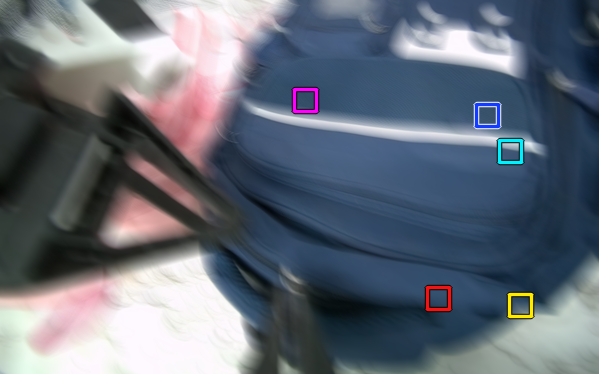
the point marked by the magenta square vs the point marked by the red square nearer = The point marked by the red square
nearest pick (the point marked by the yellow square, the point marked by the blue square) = The point marked by the yellow square
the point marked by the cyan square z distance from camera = 12.6 cm
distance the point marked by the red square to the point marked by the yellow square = 4.2 cm
